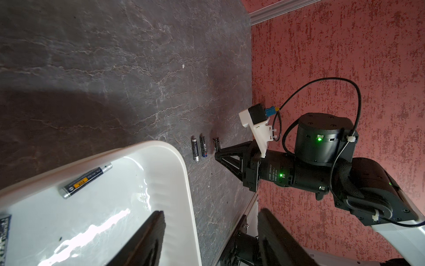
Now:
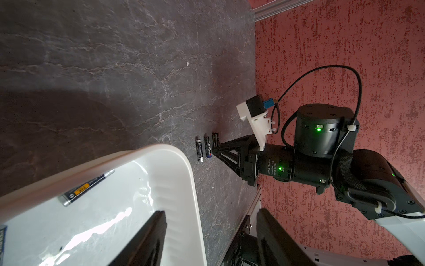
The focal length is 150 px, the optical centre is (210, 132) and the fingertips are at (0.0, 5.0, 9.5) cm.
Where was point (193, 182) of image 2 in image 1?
[187, 179]
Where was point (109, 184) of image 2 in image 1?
[107, 179]
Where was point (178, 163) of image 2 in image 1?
[173, 160]
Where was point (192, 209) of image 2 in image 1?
[186, 207]
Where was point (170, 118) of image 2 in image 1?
[166, 117]
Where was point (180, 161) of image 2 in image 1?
[174, 158]
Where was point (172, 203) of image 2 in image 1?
[168, 199]
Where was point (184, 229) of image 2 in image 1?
[179, 226]
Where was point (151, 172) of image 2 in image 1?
[147, 168]
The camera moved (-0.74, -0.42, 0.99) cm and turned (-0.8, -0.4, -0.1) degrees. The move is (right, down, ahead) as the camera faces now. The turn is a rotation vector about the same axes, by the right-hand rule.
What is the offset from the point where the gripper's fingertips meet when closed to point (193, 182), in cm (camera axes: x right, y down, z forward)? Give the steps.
In image 1: (187, 179)
Lens distortion: small
Corrected for the turn = (187, 179) rotated by (0.8, 0.4, 0.1) degrees = (188, 177)
Disparity in x = 188 − 193 = -5 px, too small to triangulate
Estimated depth ≈ 17.0 cm
Right of the camera ≈ -2.0 cm
Down from the camera ≈ 5.4 cm
Offset = (right, down, depth) − fingertips = (-2.0, 5.4, 17.0) − (0.0, 5.0, 9.5) = (-2.0, 0.4, 7.5) cm
Would the fingertips close on that exact spot? no
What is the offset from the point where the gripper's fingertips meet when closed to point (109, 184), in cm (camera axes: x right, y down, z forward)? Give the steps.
In image 1: (107, 179)
Lens distortion: small
Corrected for the turn = (107, 179) rotated by (0.8, 0.4, 0.1) degrees = (109, 176)
Disparity in y = 176 − 184 = -8 px, too small to triangulate
Estimated depth ≈ 15.3 cm
Right of the camera ≈ -10.4 cm
Down from the camera ≈ 5.0 cm
Offset = (right, down, depth) − fingertips = (-10.4, 5.0, 15.3) − (0.0, 5.0, 9.5) = (-10.4, 0.0, 5.8) cm
Would the fingertips close on that exact spot? no
